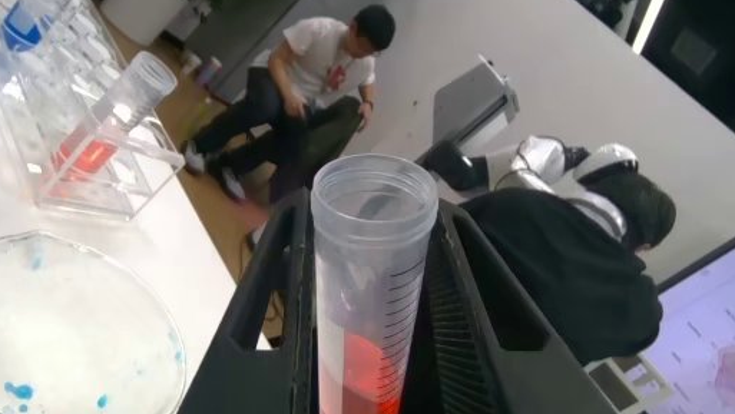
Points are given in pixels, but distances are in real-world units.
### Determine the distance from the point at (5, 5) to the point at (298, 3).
2.92 m

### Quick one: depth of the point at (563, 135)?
2.93 m

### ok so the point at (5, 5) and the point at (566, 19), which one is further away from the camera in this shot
The point at (566, 19)

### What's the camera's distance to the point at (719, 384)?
2.27 m

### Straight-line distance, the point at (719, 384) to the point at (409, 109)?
2.33 m

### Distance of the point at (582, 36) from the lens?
3.01 m

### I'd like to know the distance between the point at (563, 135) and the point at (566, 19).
0.76 m

